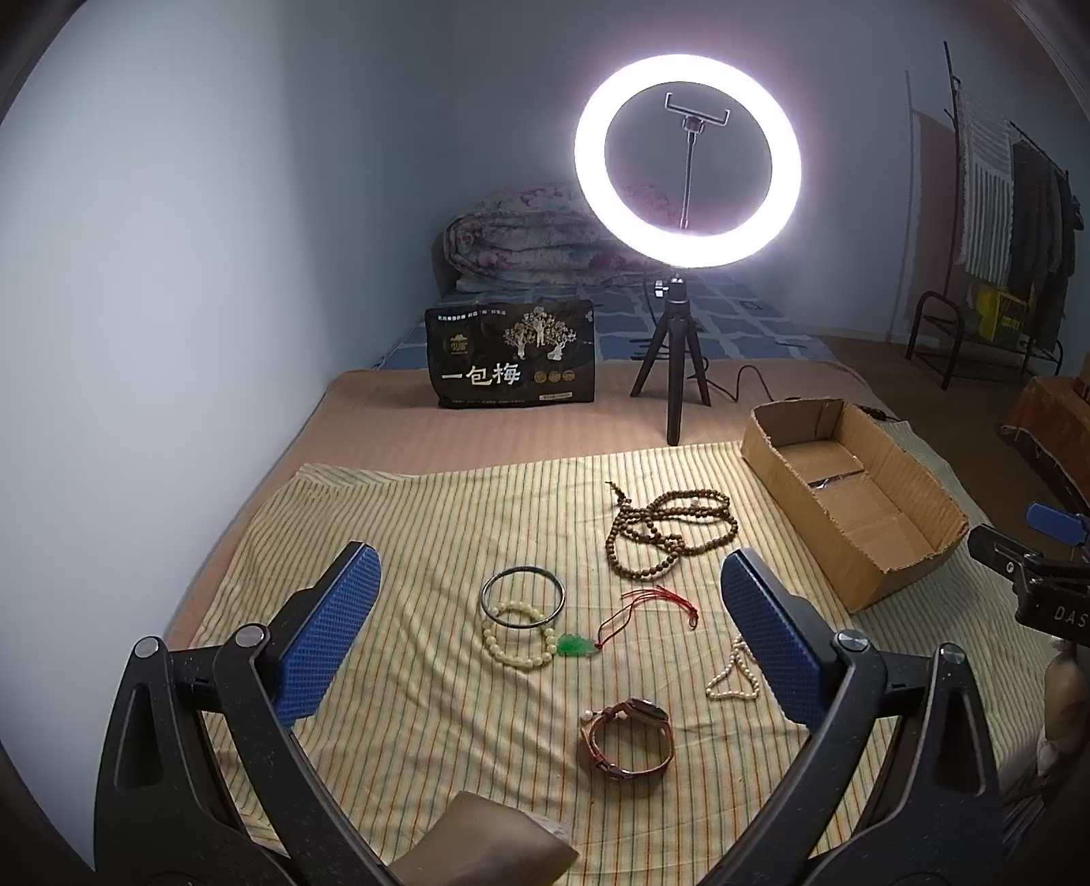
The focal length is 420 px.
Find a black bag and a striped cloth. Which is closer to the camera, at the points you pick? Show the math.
Black bag: at (511, 354), depth ~ 58.2 cm
Striped cloth: at (423, 681), depth ~ 27.3 cm
Comparison: 27.3 < 58.2
Answer: striped cloth
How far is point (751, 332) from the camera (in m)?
0.88
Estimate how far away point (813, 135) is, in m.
1.24
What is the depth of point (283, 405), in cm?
54.3
